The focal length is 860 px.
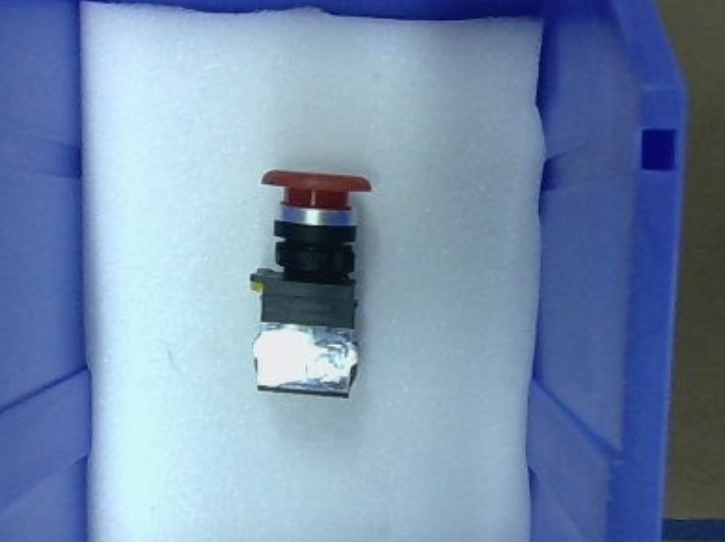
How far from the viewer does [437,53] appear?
1.058 ft

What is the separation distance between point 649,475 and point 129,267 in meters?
0.202

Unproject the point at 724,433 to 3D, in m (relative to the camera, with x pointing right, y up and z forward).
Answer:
(0.152, -0.068, 0.358)

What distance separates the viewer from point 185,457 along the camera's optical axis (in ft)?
1.088

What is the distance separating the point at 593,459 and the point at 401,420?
0.105 meters

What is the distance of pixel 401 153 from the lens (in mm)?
325

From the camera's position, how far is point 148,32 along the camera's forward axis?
323 millimetres

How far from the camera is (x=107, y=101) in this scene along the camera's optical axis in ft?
1.065

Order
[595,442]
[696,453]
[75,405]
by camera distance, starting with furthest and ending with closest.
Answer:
[696,453]
[75,405]
[595,442]

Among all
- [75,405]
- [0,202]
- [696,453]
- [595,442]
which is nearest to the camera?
[595,442]

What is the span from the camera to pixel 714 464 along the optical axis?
0.359 m

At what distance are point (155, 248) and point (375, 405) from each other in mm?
102

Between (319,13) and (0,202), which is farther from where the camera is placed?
(319,13)

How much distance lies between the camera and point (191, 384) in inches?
13.01

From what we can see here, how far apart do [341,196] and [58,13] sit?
0.382 feet

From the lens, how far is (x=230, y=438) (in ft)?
1.087

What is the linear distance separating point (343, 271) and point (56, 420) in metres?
0.112

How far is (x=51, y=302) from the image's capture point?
0.301m

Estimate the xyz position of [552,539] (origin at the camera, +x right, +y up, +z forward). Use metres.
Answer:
(0.065, -0.092, 0.291)

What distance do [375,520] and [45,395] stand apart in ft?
0.430

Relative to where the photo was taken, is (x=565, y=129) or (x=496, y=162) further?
(x=496, y=162)

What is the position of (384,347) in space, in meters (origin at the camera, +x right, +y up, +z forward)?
(0.009, -0.029, 0.329)

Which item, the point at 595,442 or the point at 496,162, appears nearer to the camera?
the point at 595,442
